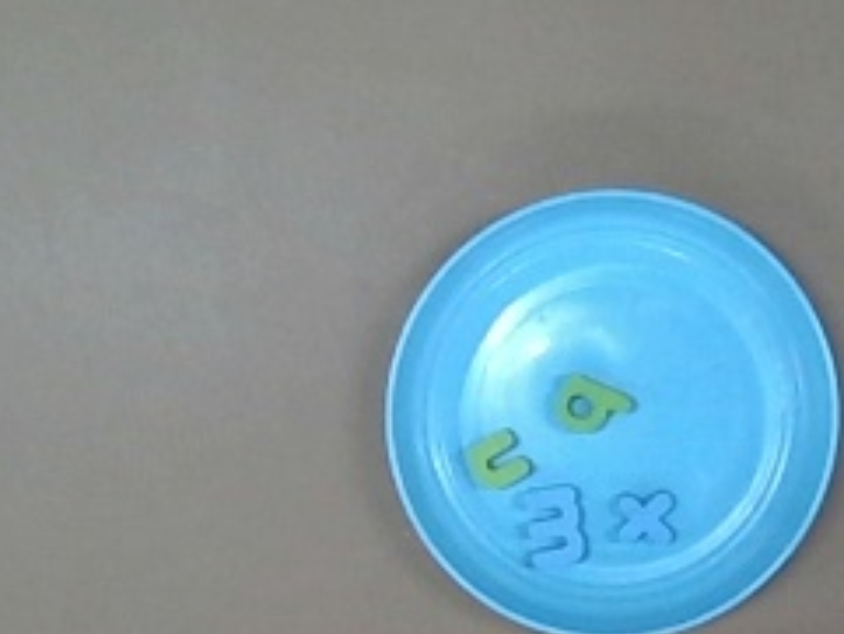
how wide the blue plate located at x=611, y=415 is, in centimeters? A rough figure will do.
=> Roughly 20 centimeters.
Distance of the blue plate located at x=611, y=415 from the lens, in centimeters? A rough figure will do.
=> Its depth is about 62 centimeters.
